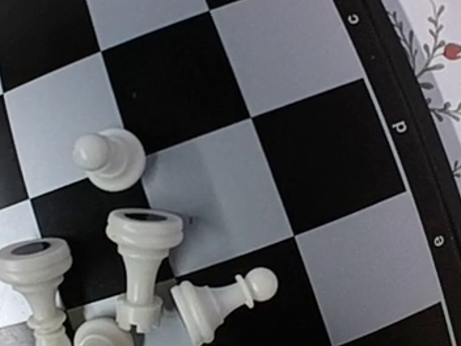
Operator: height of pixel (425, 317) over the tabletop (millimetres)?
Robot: roughly 17 mm
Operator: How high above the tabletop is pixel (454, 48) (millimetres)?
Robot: roughly 0 mm
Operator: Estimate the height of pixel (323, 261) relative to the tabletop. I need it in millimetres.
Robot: roughly 17 mm
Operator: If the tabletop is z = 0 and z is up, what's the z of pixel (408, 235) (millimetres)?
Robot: roughly 17 mm
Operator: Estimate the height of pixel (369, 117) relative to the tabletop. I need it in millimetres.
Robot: roughly 17 mm
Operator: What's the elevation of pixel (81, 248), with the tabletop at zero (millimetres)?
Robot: roughly 17 mm
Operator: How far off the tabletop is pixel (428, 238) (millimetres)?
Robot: roughly 17 mm
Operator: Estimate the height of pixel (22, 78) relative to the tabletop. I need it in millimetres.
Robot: roughly 17 mm
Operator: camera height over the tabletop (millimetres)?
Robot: roughly 128 mm
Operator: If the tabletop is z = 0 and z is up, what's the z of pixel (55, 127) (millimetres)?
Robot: roughly 17 mm
